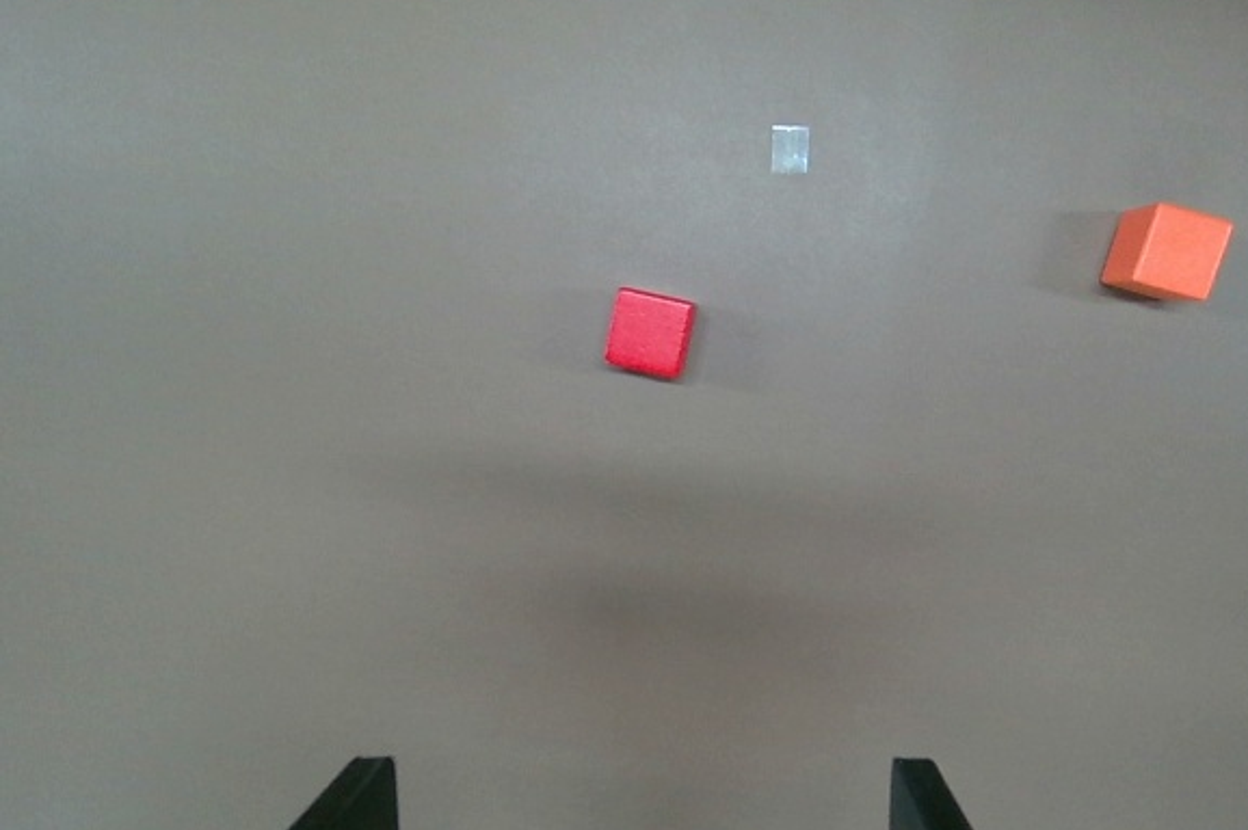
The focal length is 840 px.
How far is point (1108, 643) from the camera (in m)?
0.61
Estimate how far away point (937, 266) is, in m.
0.56
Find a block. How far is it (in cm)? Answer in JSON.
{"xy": [1164, 256], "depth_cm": 50.6}
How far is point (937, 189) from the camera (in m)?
0.55
